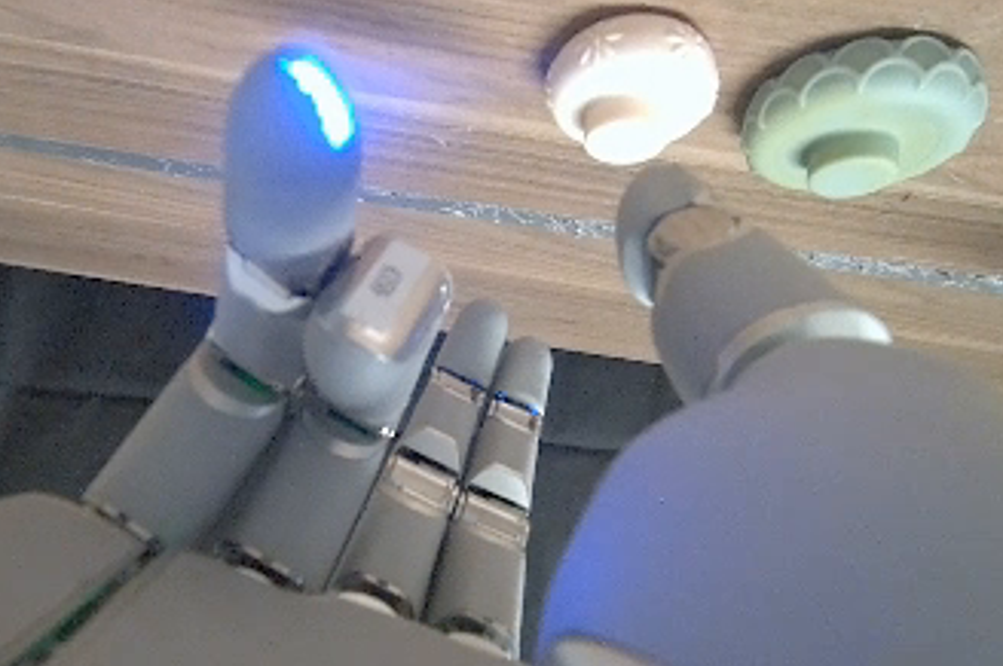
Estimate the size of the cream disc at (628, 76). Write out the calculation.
Real size ≈ 4.2 cm
Edges: (589, 26), (677, 140)
Size in the image = √((677 − 589)² + (140 − 26)²) = 144 px
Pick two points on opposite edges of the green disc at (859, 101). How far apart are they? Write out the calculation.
Real size ≈ 4.5 cm
Edges: (843, 46), (885, 186)
Size in the image = √((885 − 843)² + (186 − 46)²) = 146 px
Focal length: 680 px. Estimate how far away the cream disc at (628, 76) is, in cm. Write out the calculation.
Depth = focal length × real size ÷ size in the image = 680 × 4.2 ÷ 144 = 19.8 cm
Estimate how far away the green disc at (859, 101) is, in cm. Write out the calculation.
Depth = focal length × real size ÷ size in the image = 680 × 4.5 ÷ 146 = 21.0 cm
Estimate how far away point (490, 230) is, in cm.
35.7
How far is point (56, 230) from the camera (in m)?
0.459
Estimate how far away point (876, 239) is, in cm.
30.7
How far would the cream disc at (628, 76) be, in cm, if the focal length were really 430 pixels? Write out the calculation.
Depth = focal length × real size ÷ size in the image = 430 × 4.2 ÷ 144 = 12.5 cm
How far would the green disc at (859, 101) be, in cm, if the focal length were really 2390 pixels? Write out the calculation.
Depth = focal length × real size ÷ size in the image = 2390 × 4.5 ÷ 146 = 73.7 cm
